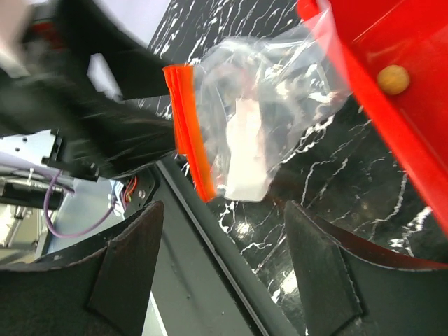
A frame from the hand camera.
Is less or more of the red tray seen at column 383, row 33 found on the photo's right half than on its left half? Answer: more
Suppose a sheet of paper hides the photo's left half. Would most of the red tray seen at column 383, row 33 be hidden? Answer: no
